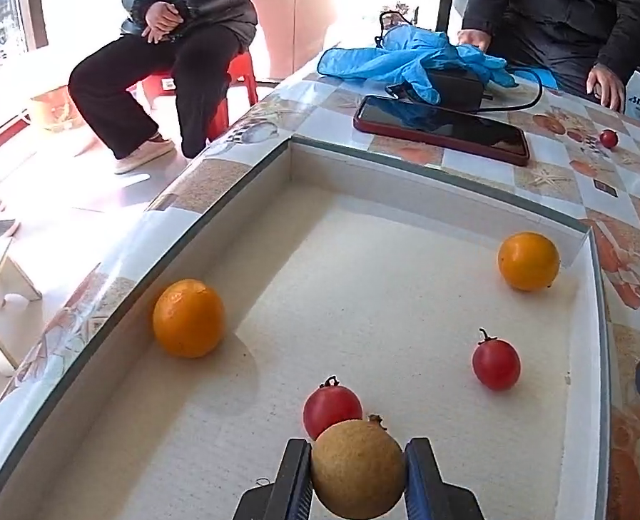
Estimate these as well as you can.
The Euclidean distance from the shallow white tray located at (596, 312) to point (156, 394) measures 215mm.
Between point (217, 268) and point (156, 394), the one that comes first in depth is point (156, 394).
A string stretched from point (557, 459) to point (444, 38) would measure 426mm.
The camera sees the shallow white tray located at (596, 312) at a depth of 188mm.
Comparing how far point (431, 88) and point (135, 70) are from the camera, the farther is point (135, 70).
